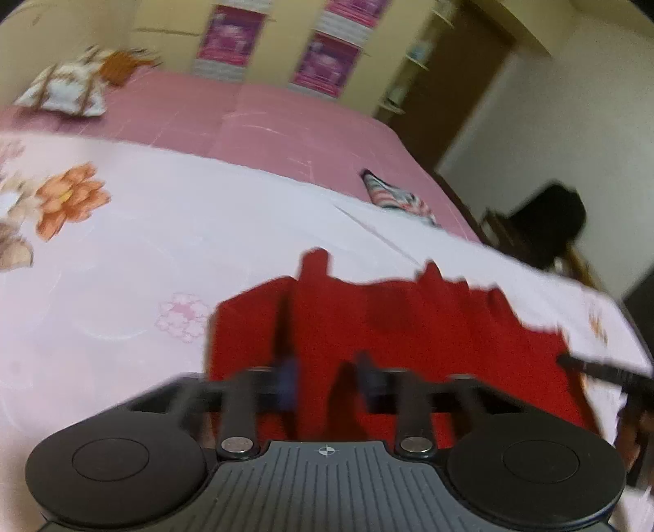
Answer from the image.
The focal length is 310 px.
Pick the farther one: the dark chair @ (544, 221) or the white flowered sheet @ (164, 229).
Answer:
the dark chair
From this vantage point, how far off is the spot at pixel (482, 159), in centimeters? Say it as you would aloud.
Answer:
two hundred eighty-four centimetres
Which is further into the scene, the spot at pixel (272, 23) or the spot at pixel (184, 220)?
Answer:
the spot at pixel (272, 23)
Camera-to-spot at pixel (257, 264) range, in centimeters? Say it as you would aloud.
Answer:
twenty-one centimetres
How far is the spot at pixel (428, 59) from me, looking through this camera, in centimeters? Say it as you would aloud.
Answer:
two hundred twenty-seven centimetres
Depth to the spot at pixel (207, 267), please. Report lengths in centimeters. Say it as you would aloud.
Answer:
nineteen centimetres
